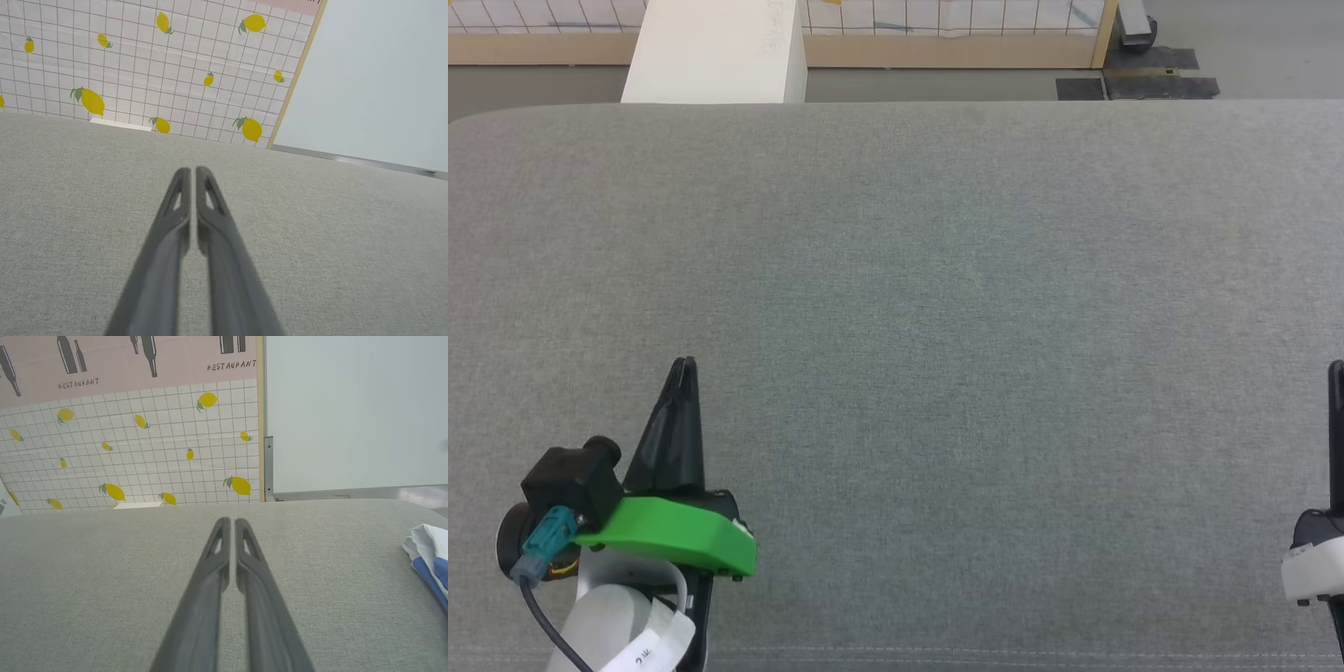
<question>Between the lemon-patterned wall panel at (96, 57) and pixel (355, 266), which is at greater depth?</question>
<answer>The lemon-patterned wall panel at (96, 57)</answer>
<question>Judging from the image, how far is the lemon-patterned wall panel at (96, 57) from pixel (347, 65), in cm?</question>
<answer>94.1 centimeters</answer>
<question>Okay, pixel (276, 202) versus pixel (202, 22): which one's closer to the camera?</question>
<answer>Pixel (276, 202)</answer>
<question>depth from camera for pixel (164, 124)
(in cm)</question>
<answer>94.9 centimeters</answer>
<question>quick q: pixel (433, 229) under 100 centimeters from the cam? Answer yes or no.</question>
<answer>Yes</answer>
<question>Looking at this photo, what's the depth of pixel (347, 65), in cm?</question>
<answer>109.5 centimeters</answer>
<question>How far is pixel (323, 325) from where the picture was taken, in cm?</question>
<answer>23.2 centimeters</answer>
